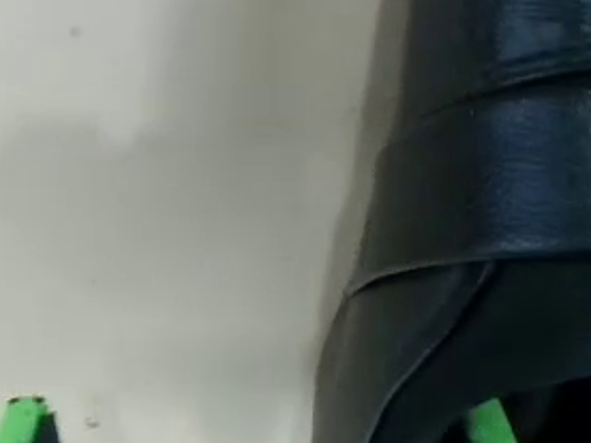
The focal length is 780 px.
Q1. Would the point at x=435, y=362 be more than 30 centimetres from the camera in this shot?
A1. no

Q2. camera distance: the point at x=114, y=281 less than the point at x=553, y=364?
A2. no

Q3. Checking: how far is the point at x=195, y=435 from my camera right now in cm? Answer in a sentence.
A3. The point at x=195, y=435 lies at roughly 23.3 centimetres from the camera.

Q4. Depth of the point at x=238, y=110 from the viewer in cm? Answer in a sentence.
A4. Looking through the camera, the point at x=238, y=110 is about 18.0 centimetres away.

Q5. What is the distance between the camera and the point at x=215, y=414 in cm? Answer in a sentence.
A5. The distance between the lens and the point at x=215, y=414 is 22.8 centimetres.

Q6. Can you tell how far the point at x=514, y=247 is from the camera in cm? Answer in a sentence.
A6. The z-distance from the camera to the point at x=514, y=247 is 9.8 centimetres.

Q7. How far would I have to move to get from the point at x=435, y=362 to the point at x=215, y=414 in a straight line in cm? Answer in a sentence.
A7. A string stretched from the point at x=435, y=362 to the point at x=215, y=414 would measure 13.5 centimetres.

